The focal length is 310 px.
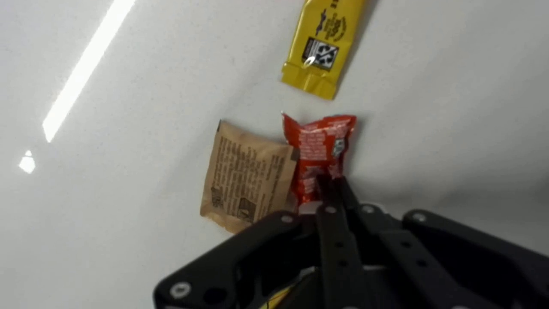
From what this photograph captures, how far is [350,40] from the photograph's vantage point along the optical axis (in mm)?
146

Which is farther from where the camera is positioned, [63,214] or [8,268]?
[8,268]

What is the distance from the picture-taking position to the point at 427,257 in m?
0.09

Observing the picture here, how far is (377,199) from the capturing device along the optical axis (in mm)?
176

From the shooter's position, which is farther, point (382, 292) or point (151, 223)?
point (151, 223)

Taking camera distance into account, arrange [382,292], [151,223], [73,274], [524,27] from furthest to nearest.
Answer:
[73,274]
[151,223]
[524,27]
[382,292]

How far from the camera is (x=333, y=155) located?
0.15 meters

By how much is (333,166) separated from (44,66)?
17.0 cm

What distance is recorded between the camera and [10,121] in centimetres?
19.1

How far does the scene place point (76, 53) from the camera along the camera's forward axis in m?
0.17

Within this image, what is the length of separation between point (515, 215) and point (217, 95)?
17.3cm

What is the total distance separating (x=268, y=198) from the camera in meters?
0.17

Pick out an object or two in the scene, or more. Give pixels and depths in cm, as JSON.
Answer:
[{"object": "yellow packet", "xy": [322, 46], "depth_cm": 15.0}, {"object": "tan packet", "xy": [249, 178], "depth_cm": 17.0}, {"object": "red sachet", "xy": [315, 146], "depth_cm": 15.5}]

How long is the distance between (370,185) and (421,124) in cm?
4.1

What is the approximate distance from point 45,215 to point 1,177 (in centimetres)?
3.6

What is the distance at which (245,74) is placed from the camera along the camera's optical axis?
0.16m

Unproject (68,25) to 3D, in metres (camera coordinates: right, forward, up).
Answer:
(-0.111, 0.168, 0.070)

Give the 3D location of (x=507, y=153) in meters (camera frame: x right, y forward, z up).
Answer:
(0.117, 0.160, 0.001)
